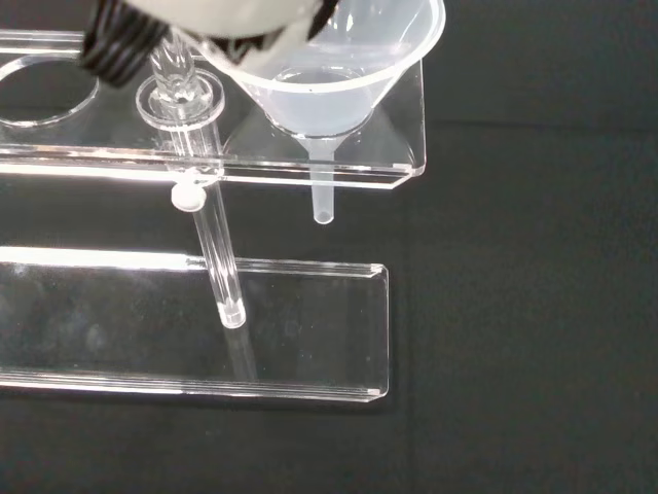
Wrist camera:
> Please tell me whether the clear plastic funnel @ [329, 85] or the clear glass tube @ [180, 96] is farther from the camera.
As for the clear plastic funnel @ [329, 85] and the clear glass tube @ [180, 96], the farther away is the clear glass tube.
